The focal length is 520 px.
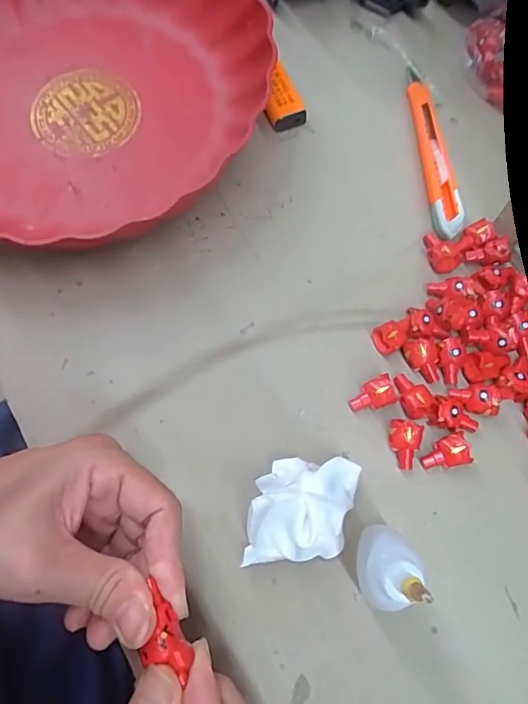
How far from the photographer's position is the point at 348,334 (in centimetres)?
30.0

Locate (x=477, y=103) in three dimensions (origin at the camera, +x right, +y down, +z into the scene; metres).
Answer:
(0.148, -0.172, 0.360)

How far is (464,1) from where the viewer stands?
1.256ft

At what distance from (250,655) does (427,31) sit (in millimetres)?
419

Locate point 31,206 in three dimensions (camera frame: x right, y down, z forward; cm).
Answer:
(-14.6, -9.2, 32.7)

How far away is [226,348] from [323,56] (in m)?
0.23

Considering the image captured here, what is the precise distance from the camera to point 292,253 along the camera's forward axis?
32.2cm

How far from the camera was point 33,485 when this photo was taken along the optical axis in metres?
0.20

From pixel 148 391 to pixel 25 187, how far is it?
159 mm

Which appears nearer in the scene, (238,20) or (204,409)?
(204,409)

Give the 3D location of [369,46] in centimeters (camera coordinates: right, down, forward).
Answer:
(7.6, -22.0, 37.5)

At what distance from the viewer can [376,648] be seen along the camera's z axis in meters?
0.25

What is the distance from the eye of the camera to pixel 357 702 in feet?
0.79

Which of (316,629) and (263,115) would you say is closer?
(316,629)

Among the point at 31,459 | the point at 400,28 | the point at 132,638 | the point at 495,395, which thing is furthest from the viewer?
the point at 400,28

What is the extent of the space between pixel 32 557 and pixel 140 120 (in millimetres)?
280

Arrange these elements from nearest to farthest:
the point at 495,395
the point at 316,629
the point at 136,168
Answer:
the point at 316,629
the point at 495,395
the point at 136,168

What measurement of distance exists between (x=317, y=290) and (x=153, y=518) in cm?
16.6

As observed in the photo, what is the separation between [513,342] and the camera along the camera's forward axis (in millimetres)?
284

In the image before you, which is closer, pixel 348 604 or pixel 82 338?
pixel 348 604

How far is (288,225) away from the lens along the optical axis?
0.33 meters

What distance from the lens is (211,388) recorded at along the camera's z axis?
0.29 meters

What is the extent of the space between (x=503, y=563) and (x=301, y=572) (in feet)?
0.33
